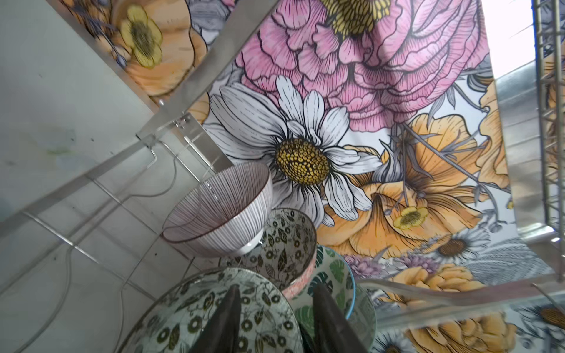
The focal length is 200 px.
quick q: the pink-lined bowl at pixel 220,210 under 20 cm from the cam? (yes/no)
No.
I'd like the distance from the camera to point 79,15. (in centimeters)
Around 26.7 cm.
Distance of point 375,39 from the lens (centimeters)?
Around 25.7 cm.
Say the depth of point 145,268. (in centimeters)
Around 19.0 cm.
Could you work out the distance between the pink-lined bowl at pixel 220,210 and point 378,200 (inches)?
Around 12.1 in.
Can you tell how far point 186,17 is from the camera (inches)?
Around 10.2 in.
